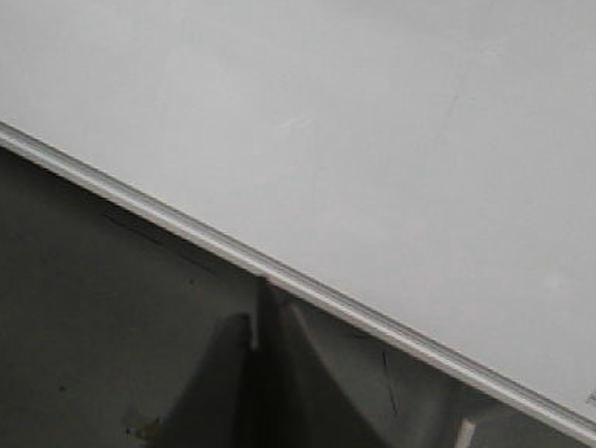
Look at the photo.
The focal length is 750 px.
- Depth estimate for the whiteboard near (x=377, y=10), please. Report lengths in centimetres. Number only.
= 36.9
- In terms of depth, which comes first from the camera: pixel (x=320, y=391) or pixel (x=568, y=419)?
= pixel (x=320, y=391)
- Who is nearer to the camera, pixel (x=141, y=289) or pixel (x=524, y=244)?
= pixel (x=524, y=244)
